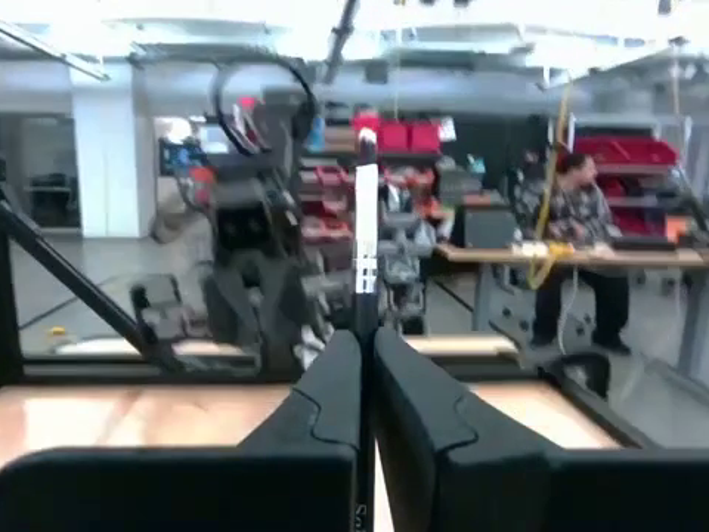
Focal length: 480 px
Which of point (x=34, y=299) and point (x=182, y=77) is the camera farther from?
point (x=182, y=77)
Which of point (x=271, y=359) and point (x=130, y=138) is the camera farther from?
point (x=130, y=138)
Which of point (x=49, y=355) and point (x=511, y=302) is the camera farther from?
point (x=511, y=302)
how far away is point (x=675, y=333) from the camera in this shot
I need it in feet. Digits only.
11.0
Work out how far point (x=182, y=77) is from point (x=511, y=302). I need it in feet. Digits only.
12.0
